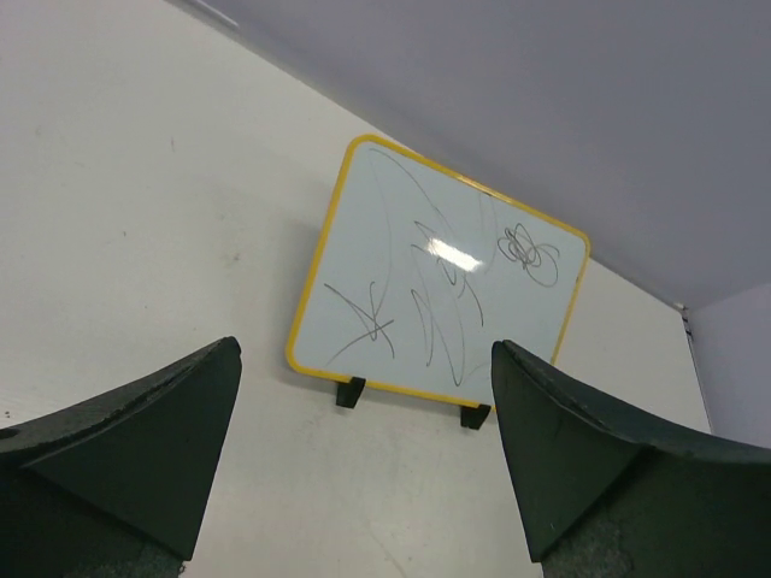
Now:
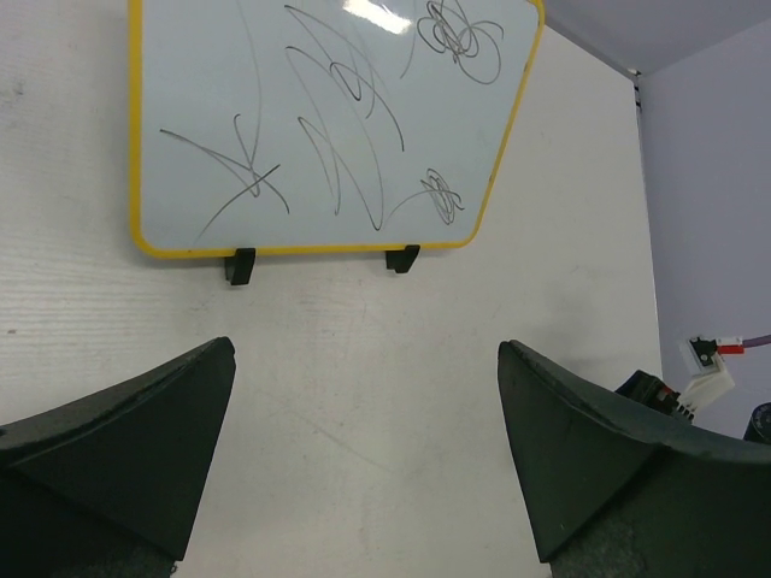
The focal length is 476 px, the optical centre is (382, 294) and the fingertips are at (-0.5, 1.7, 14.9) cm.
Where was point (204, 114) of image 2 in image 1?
[352, 278]
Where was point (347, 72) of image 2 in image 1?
[448, 265]
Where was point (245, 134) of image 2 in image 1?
[375, 295]
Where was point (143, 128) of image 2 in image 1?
[315, 280]
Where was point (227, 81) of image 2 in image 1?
[371, 260]
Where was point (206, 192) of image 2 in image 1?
[342, 330]
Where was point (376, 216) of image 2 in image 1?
[457, 373]
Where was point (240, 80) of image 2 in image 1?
[379, 260]
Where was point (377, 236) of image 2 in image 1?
[457, 391]
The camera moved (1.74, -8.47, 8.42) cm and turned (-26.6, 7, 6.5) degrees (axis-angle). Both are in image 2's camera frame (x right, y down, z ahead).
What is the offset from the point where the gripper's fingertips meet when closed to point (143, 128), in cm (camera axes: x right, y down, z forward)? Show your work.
Match in image 1: (315, 280)
Lens distortion: small
Corrected for the turn = (315, 280) rotated by (26.6, -7, -6.5) degrees = (225, 48)
Disparity in x = 225 - 143 = 82 px
Pixels from centre = 225 - 382 = -157 px
Depth = (focal length × move right - pixels from centre × move ahead) / disparity = (476 × 1.74 - (-157) × 8.42) / 82 = (828.24 - (-1321.94)) / 82 = 2150.18 / 82 = 26.2 cm
Right of the camera ≈ -13.3 cm
Down from the camera ≈ -9.3 cm
From the fingertips = (right, down, depth) - fingertips = (-13.3, -9.3, 26.2) - (-0.5, 1.7, 14.9) = (-12.8, -11.0, 11.3) cm
Between the fingers? no
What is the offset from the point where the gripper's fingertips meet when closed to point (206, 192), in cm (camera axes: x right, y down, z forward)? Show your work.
Match in image 1: (342, 330)
Lens distortion: small
Corrected for the turn = (342, 330) rotated by (26.6, -7, -6.5) degrees = (267, 106)
Disparity in y = 106 - 192 = -86 px
Pixels from centre = 106 - 294 = -188 px
Depth = (focal length × move down - pixels from centre × move ahead) / disparity = (476 × (-8.47) - (-188) × 8.42) / (-86) = (-4031.72 - (-1582.96)) / (-86) = -2448.76 / (-86) = 28.5 cm
Right of the camera = (x - centre x) × depth / focal length = (206 - 382) × 28.5 / 476 = -10.5 cm
Down from the camera = (y - centre y) × depth / focal length = (192 - 294) × 28.5 / 476 = -6.1 cm
From the fingertips = (right, down, depth) - fingertips = (-10.5, -6.1, 28.5) - (-0.5, 1.7, 14.9) = (-10.0, -7.8, 13.6) cm
Between the fingers? no
